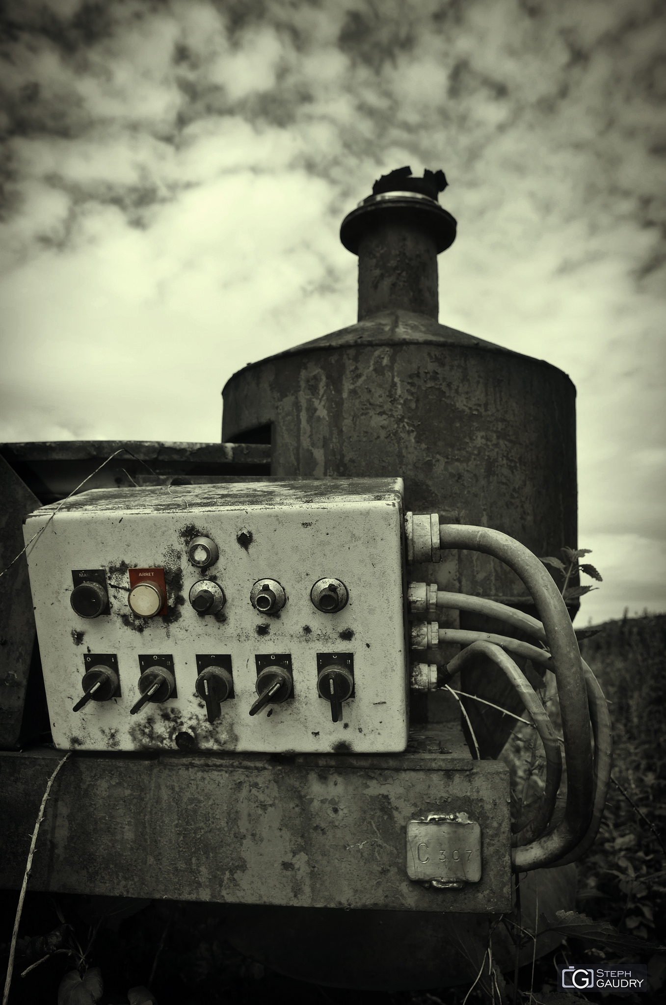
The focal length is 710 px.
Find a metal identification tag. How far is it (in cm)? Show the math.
Pixel: (444, 850)
Endpoints: (407, 829), (480, 871)
Apparent size = √((480 − 407)² + (871 − 829)²) = 84 px
Real size ≈ 8.3 cm
Distance from the camera = focal length × real size / apparent size = 710 × 8.3 / 84 = 70.2 cm
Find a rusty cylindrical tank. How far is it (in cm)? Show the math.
Pixel: (445, 464)
Endpoints: (415, 983), (427, 175)
Apparent size = √((427 − 415)² + (983 − 175)²) = 808 px
Real size ≈ 112.2 cm
Distance from the camera = focal length × real size / apparent size = 710 × 112.2 / 808 = 98.6 cm
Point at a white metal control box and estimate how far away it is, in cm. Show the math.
Pixel: (232, 626)
Endpoints: (36, 614), (404, 617)
Apparent size = √((404 − 36)² + (617 − 614)²) = 368 px
Real size ≈ 36.8 cm
Distance from the camera = focal length × real size / apparent size = 710 × 36.8 / 368 = 71.0 cm
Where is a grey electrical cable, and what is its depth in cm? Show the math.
Pixel: (567, 686)
Endpoints: (512, 539), (578, 843)
Apparent size = √((578 − 512)² + (843 − 539)²) = 311 px
Real size ≈ 31.3 cm
Distance from the camera = focal length × real size / apparent size = 710 × 31.3 / 311 = 71.5 cm
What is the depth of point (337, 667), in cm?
68.5
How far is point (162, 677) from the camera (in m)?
0.711
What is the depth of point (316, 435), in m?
0.981
